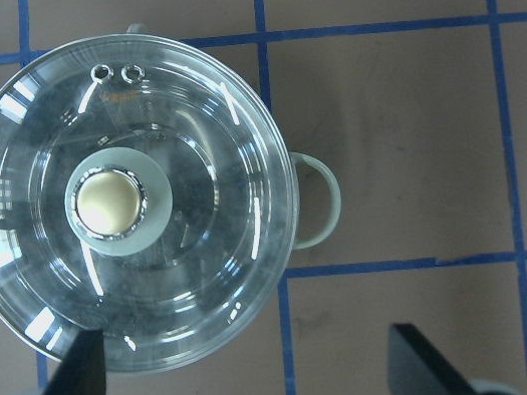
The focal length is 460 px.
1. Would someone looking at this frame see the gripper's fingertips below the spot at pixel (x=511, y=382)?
No.
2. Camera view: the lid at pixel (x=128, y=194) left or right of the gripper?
Left.
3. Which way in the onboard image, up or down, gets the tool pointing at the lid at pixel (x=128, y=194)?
Up.
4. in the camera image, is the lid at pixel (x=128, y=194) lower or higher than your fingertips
Higher.
